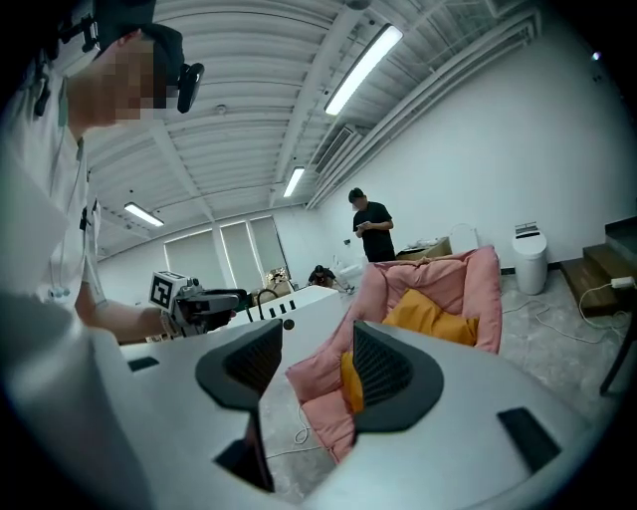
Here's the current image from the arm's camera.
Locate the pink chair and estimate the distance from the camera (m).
(329,383), 0.49 m
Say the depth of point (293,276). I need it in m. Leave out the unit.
4.52
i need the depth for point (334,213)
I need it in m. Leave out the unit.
4.32
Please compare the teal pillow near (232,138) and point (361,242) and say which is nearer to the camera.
No teal pillow in view.
